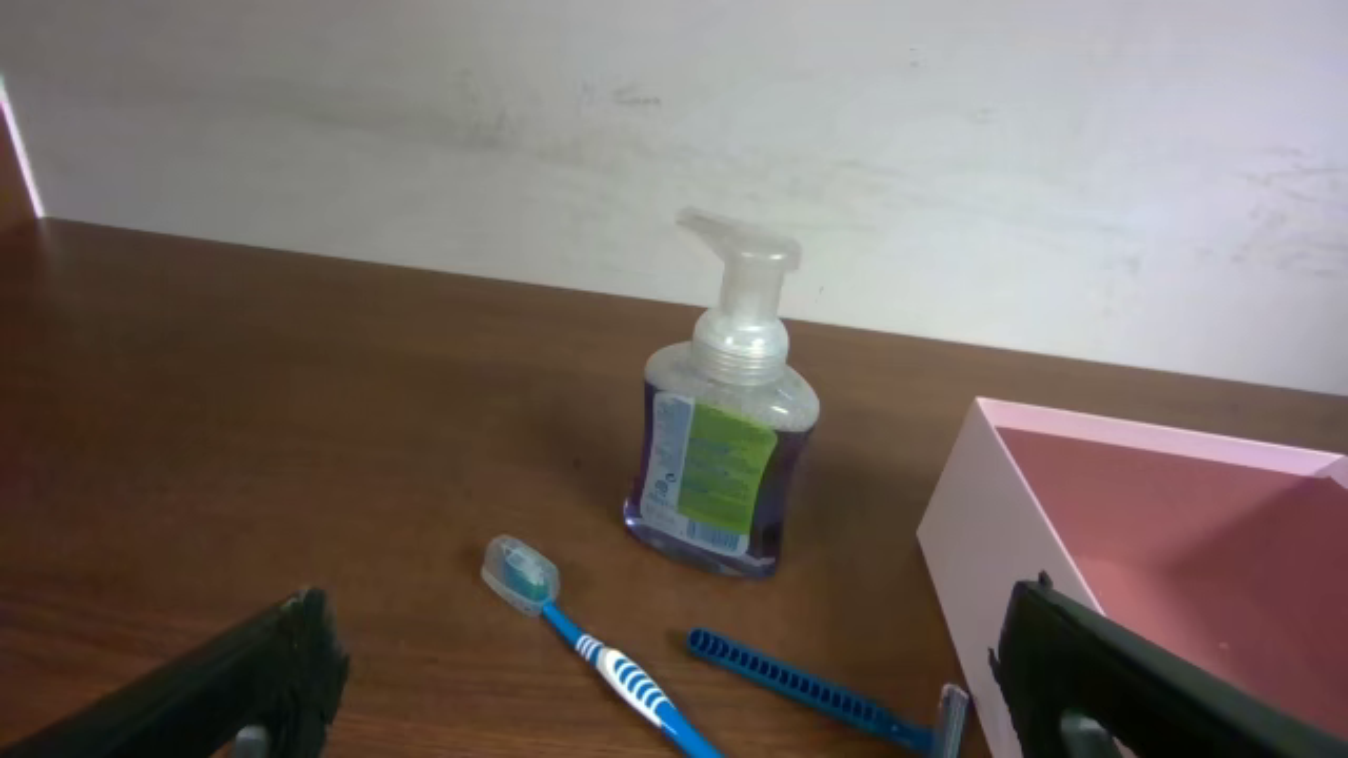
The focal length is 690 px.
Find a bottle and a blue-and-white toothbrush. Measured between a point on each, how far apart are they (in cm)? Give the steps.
Bottle: pixel (731, 407), depth ≈ 29.2 cm
Blue-and-white toothbrush: pixel (521, 577), depth ≈ 29.9 cm
Offset across the image ≈ 11.8 cm
Depth offset = 29.9 - 29.2 = 0.7 cm
Distance = √(offset across the image² + depth offset²) = √(11.8² + 0.7²) = 11.8 cm
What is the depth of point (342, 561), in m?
0.315
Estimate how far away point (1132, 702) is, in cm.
6.9
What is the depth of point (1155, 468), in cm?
34.9
